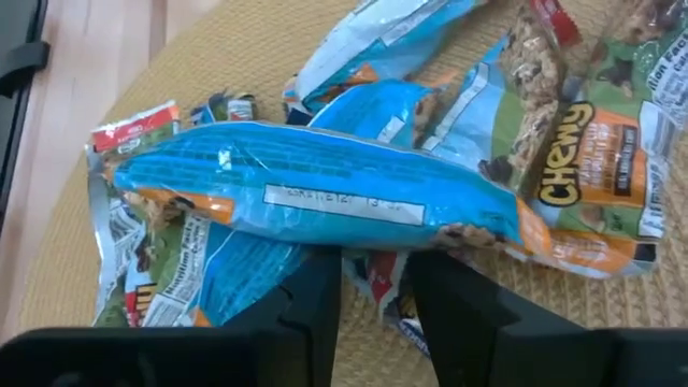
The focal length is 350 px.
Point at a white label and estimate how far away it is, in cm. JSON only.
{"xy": [318, 200], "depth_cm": 9.4}
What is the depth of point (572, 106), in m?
0.116
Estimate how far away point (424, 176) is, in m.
0.091
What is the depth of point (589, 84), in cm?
11.6
